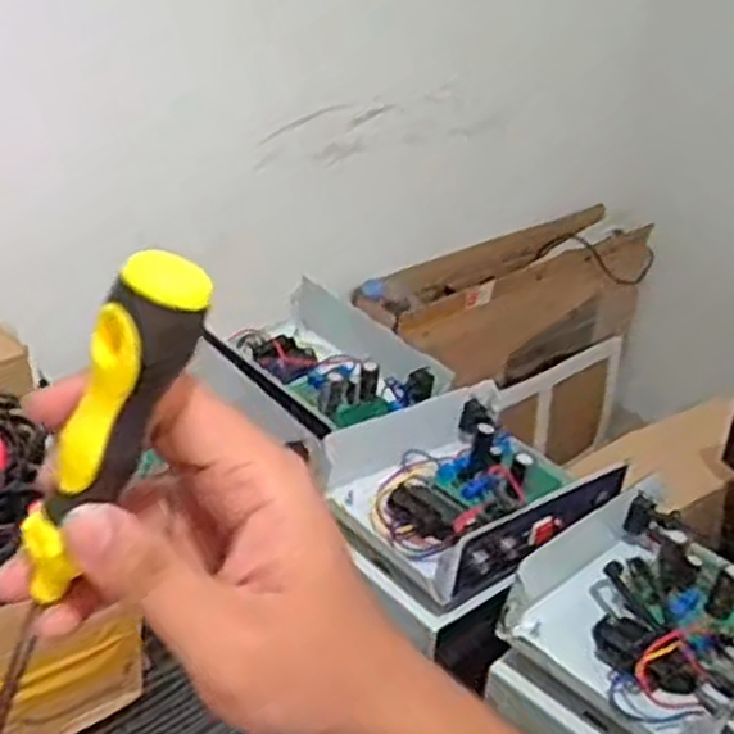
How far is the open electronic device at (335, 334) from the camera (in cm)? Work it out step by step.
Edges: (208, 327), (452, 379)
Physical span ≈ 22.9 cm
Span in the image = √((452 − 208)² + (379 − 327)²) = 249 px
Focal length ≈ 960 px
Distance from the camera = focal length × physical span ÷ span in the image = 960 × 22.9 ÷ 249 = 88.3 cm
